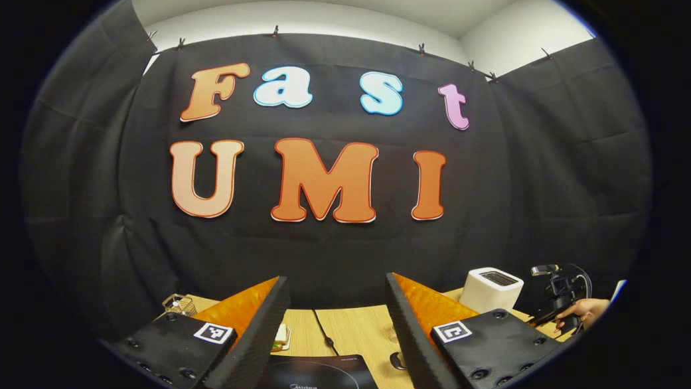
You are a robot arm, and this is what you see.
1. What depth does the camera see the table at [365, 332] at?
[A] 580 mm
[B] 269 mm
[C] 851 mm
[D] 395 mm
A
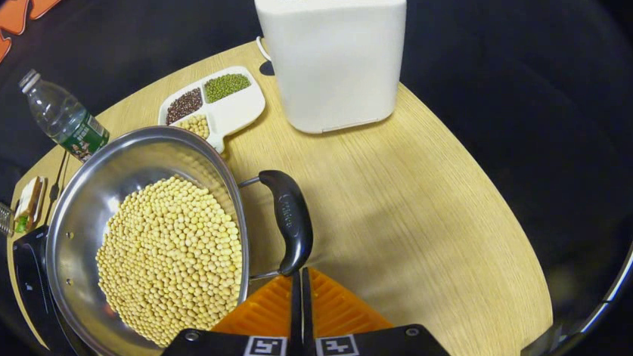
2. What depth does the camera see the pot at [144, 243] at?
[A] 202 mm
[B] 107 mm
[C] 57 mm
A
